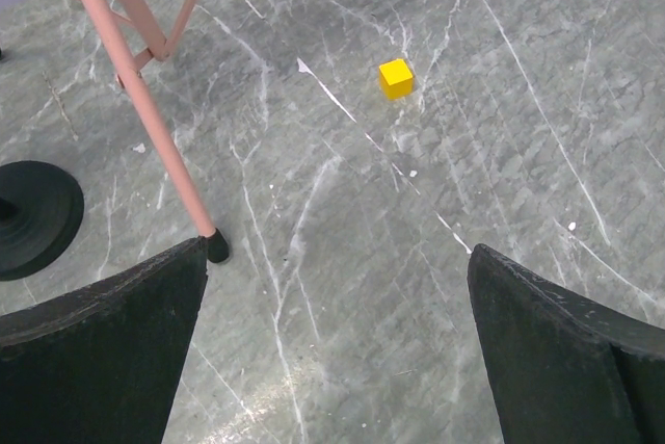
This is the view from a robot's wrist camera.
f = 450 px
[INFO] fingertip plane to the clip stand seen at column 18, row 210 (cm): 14.8
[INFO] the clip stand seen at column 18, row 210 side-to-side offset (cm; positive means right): -28.5
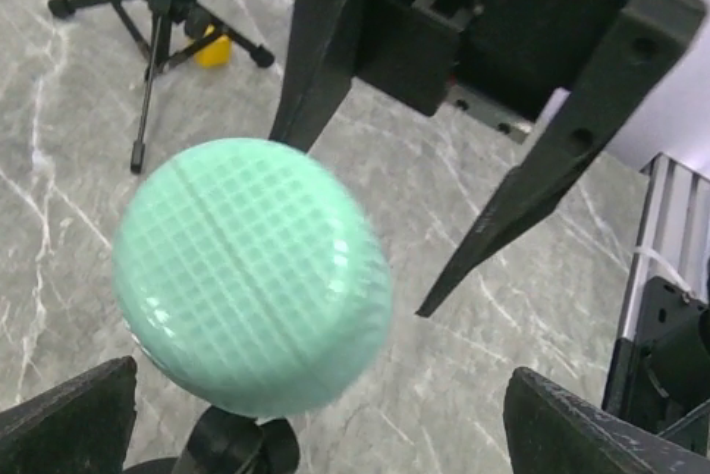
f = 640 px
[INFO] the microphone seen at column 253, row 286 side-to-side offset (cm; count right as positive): -0.6
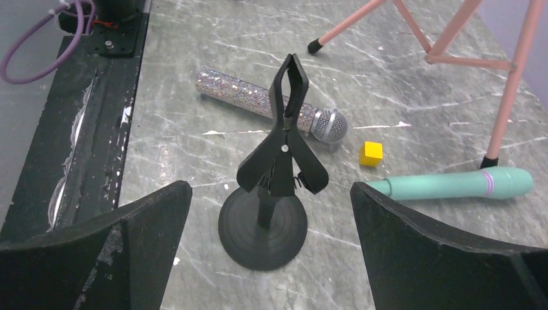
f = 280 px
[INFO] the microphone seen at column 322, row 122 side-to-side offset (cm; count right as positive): 6.5
